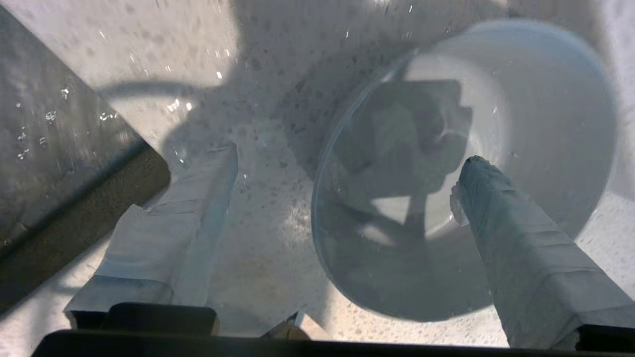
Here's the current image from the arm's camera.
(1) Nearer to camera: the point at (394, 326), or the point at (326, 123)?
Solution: point at (326, 123)
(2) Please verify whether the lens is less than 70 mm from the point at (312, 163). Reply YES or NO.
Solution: NO
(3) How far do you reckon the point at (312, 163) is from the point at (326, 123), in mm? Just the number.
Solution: 21
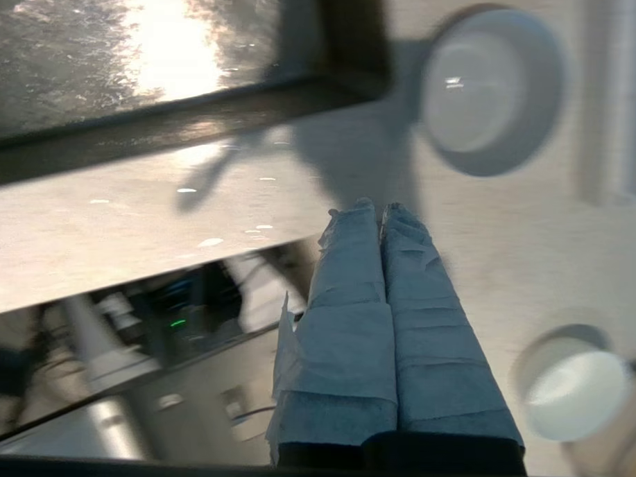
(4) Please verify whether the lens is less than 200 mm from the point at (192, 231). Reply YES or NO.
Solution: NO
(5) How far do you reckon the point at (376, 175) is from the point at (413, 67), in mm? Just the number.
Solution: 93
